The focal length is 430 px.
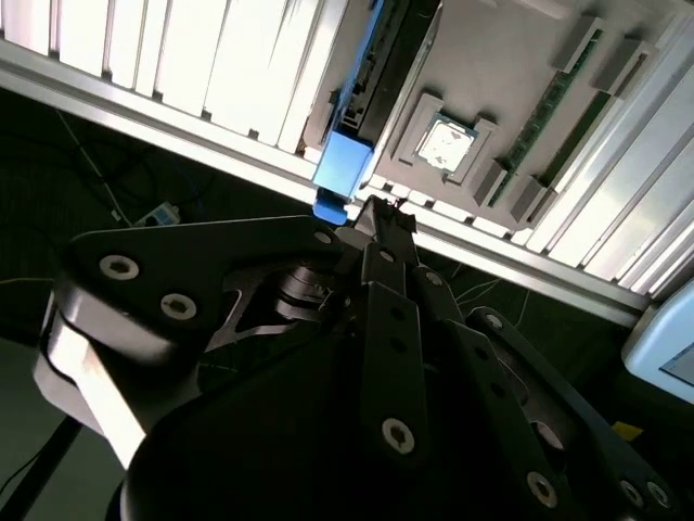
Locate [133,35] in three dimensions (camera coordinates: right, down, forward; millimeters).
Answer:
(-155, -163, 312)

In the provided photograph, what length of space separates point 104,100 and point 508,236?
1.178 ft

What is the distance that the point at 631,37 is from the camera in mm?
284

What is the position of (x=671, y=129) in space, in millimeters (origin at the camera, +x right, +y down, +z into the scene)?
(255, -100, 331)

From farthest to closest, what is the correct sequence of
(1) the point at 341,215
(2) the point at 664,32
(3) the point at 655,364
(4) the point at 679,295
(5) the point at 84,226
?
(5) the point at 84,226 → (3) the point at 655,364 → (4) the point at 679,295 → (2) the point at 664,32 → (1) the point at 341,215

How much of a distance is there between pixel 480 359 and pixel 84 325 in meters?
0.076

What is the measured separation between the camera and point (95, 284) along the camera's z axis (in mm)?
68

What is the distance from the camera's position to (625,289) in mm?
409

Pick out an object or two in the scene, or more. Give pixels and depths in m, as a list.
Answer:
- blue block (342, 168): 0.195 m

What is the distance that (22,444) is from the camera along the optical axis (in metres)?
1.252

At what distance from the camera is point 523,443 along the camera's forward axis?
0.075 m

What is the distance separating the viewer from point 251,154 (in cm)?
35.7

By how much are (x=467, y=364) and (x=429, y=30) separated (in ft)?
0.458

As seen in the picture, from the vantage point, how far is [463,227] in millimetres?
381

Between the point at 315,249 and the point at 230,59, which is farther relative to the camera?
the point at 230,59

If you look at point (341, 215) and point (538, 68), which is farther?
point (538, 68)

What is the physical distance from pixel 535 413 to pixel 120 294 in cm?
9.5

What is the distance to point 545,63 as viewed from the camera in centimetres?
30.3
